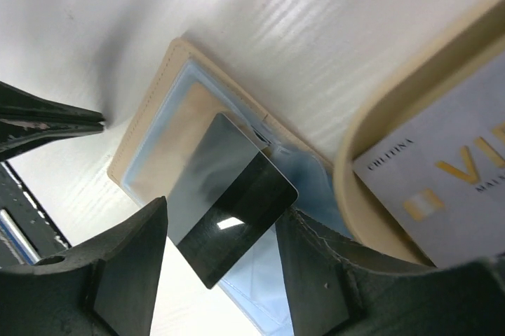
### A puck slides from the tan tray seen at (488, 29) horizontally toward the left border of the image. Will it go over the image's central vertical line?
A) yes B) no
A

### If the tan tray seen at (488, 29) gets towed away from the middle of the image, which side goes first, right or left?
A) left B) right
B

